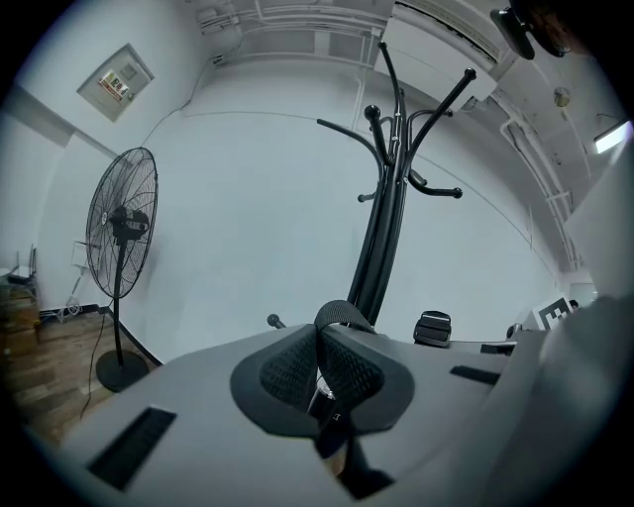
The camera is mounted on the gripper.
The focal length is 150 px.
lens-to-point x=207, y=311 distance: 0.726 m
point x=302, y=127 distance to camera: 0.904 m
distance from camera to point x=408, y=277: 0.809 m
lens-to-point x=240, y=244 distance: 0.782 m
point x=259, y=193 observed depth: 0.823 m
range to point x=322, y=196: 0.838 m
